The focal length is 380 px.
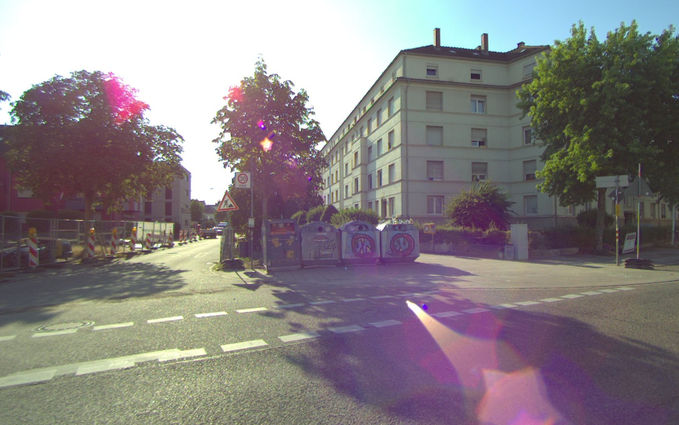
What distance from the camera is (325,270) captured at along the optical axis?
1233 cm

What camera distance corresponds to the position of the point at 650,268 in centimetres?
1244

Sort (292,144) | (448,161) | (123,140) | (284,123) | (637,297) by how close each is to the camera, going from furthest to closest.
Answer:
(448,161) > (123,140) > (292,144) > (284,123) > (637,297)

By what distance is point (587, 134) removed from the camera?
1744 cm

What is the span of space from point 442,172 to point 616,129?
1731 centimetres

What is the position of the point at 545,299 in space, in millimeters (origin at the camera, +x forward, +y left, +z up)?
(7295, -3919, -1584)

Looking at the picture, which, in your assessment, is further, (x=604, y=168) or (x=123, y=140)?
(x=123, y=140)

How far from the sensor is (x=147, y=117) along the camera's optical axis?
25216mm

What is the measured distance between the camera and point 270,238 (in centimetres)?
1352

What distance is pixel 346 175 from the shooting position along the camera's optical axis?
53.0 metres

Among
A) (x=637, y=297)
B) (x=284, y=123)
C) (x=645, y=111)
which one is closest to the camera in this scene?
(x=637, y=297)

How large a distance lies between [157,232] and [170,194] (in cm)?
3709

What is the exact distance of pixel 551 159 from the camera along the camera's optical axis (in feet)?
62.7

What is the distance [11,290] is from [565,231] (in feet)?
71.0

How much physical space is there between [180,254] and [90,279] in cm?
993

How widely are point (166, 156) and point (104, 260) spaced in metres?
9.70

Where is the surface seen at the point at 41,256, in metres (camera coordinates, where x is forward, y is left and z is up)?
(16.87, 13.13, -1.84)

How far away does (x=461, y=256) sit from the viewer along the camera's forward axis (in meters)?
15.8

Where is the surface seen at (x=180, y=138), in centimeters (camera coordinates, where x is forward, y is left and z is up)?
(2500, 1039, 463)

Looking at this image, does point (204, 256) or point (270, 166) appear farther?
point (204, 256)

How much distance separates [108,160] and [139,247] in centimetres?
766

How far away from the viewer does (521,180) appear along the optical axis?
113 ft

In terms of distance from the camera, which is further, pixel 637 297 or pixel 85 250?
pixel 85 250
